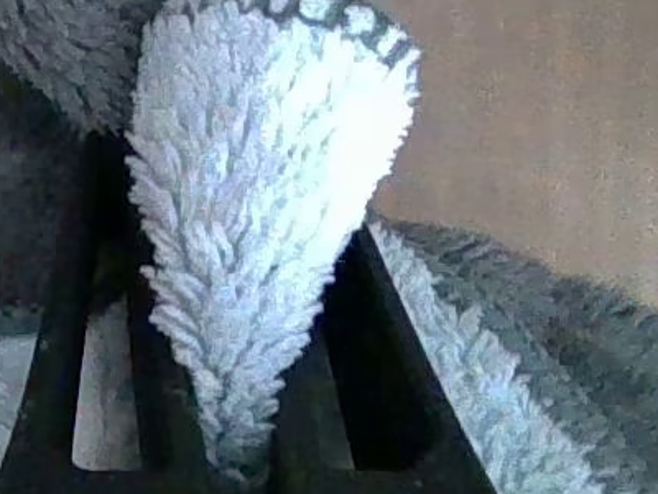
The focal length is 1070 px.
Query: Is the spot at pixel (555, 119) more distant from the camera than 0.43 m? Return a boolean.
Result: false
Query: How far is the spot at pixel (530, 10) away from the spot at pixel (538, 69)?
Result: 0.013 m
Query: Camera distance of the spot at pixel (494, 163)?
Result: 0.244 m
Query: What's the z-distance of the spot at pixel (538, 69) from the camera?
Result: 0.246 m
